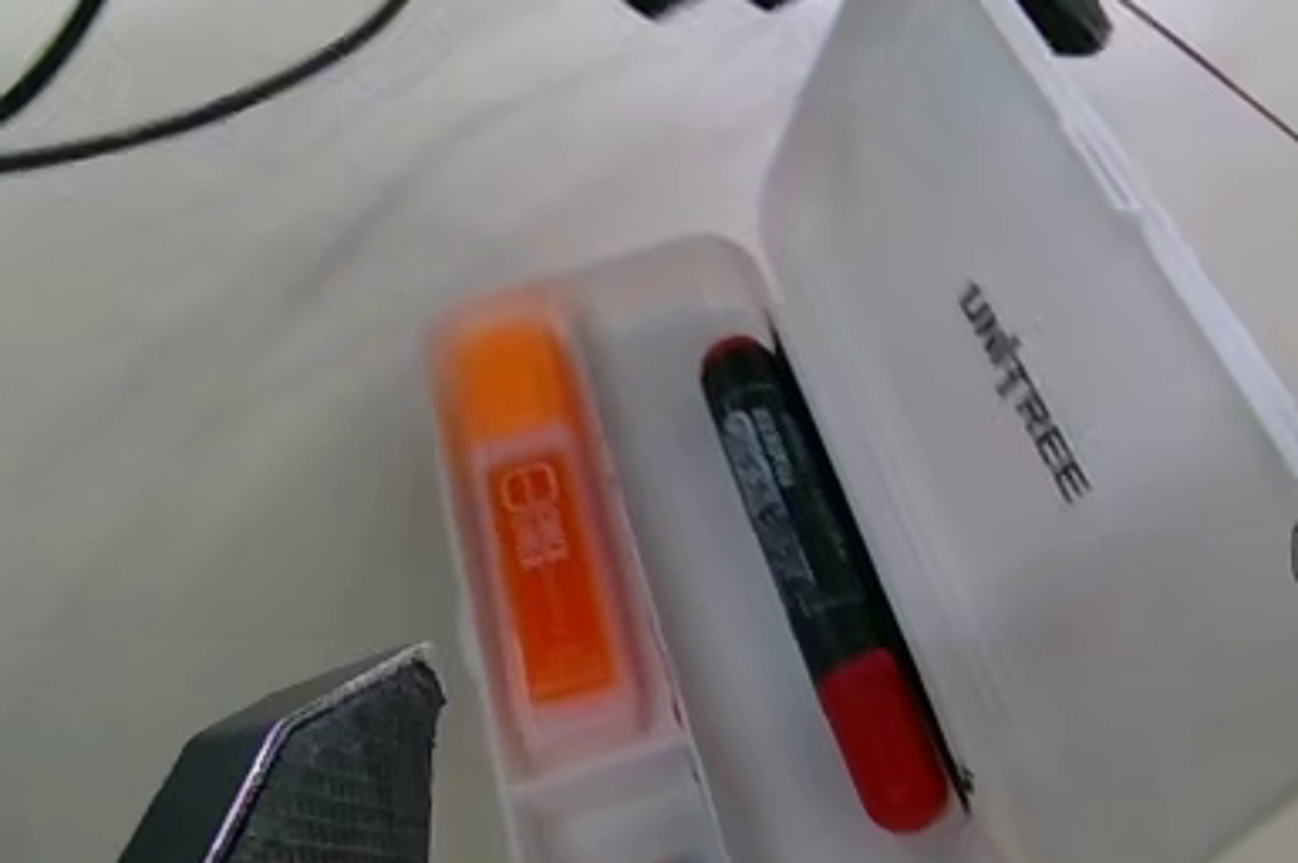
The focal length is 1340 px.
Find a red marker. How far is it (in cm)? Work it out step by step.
Pixel: (810, 598)
Opposite edges: (783, 601), (871, 567)
Apparent size = √((871 - 783)² + (601 - 567)²) = 94 px
Physical size ≈ 1.9 cm
Distance = focal length × physical size / apparent size = 1340 × 1.9 / 94 = 27.1 cm
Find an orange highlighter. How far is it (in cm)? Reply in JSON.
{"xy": [537, 534], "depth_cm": 28.2}
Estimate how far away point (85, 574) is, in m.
0.294
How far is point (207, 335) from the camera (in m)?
0.332
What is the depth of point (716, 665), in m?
0.275
